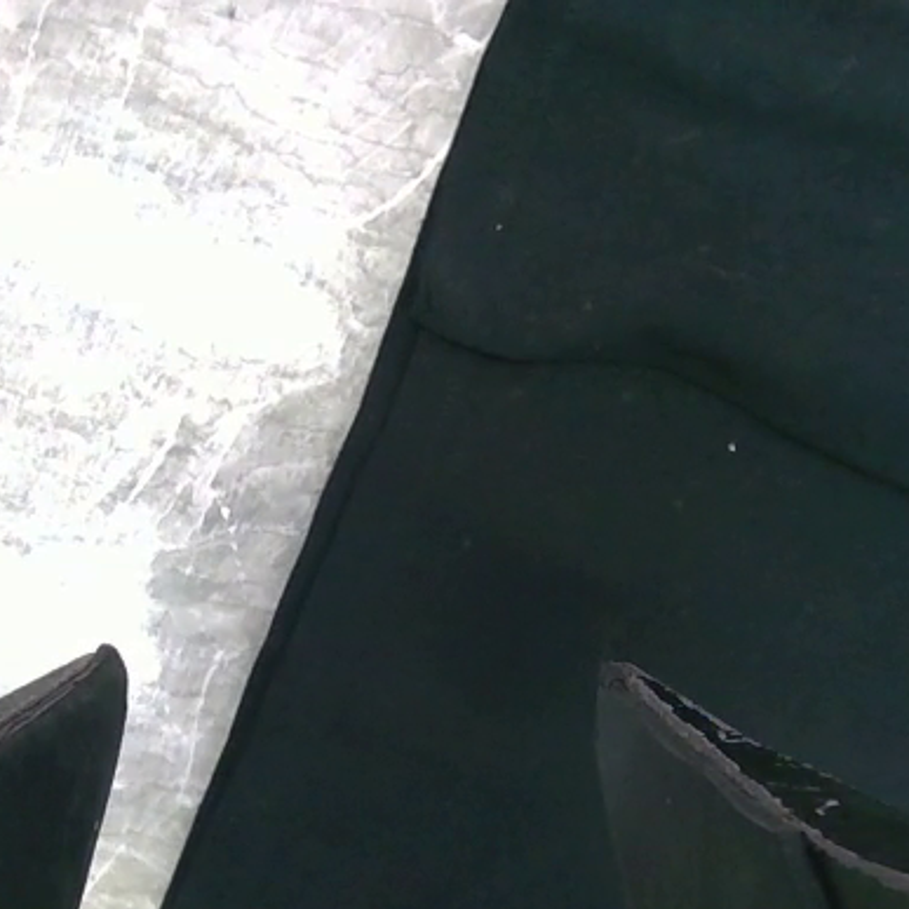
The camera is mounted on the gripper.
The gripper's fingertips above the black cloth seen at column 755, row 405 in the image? No.
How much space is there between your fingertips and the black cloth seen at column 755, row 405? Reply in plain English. Approximately 162 mm.
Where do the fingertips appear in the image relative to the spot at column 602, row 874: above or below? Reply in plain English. The fingertips appear above the spot at column 602, row 874 in the image.
